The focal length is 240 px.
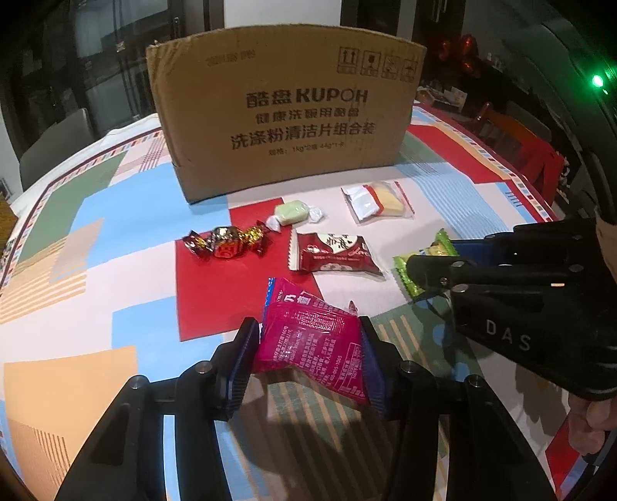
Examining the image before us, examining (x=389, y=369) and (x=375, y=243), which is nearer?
(x=389, y=369)

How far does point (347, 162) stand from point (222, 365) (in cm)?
21.5

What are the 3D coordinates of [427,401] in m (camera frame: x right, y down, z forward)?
(0.037, 0.042, 0.056)

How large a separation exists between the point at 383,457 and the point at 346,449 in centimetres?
2.3

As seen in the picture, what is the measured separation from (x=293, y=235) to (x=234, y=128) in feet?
0.314

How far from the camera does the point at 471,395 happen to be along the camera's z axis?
0.054 metres

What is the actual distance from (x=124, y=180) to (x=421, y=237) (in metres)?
0.353

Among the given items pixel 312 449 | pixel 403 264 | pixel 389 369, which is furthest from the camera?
pixel 403 264

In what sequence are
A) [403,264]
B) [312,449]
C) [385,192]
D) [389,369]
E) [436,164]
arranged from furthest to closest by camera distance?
[436,164]
[385,192]
[403,264]
[312,449]
[389,369]

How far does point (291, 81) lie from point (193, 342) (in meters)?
0.190

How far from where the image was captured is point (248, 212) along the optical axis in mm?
188

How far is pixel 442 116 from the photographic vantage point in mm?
423

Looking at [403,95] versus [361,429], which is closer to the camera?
[361,429]

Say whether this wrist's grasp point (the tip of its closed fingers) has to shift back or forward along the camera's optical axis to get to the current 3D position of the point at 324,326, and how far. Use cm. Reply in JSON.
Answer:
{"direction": "back", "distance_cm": 3.2}

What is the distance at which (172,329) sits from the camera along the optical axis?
13.1 cm

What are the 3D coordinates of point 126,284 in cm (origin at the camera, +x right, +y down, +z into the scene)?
(-14.0, 1.8, 14.6)

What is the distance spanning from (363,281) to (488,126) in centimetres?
87.6

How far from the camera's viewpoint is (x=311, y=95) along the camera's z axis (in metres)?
0.151

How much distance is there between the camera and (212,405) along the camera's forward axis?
0.198 ft

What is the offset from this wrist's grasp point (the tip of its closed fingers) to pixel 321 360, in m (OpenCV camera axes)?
(0.007, 0.006, -0.038)

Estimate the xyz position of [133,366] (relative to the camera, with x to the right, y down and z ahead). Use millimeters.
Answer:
(-112, 68, 113)

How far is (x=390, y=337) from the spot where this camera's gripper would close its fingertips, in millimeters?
54

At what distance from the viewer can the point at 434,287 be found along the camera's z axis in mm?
117

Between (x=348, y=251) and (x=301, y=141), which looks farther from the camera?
(x=301, y=141)

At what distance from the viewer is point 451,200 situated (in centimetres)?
21.8

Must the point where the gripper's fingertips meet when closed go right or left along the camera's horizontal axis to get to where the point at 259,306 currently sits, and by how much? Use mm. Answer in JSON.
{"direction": "left", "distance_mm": 29}

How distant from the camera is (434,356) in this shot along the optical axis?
126 mm
